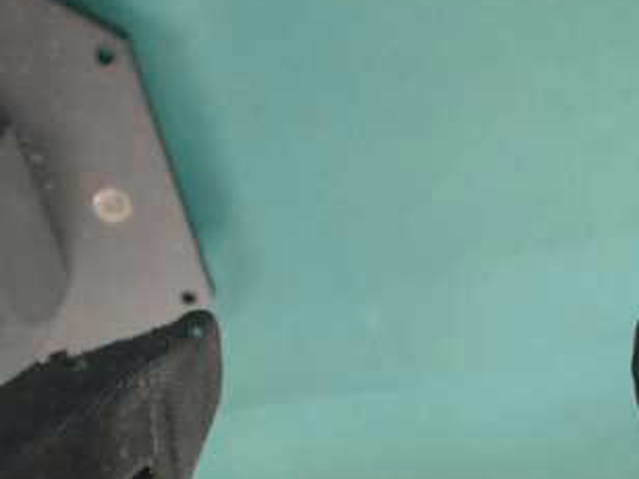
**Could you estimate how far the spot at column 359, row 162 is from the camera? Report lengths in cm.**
That's 41.6 cm.

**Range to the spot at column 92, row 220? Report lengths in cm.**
Close to 40.8 cm.

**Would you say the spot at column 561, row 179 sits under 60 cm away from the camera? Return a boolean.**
true

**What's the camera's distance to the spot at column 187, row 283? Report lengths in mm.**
It's about 420 mm away.

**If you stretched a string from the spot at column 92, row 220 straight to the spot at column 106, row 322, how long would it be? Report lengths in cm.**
Best guess: 3.4 cm.

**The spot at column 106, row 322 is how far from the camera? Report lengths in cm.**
Estimated at 42.0 cm.

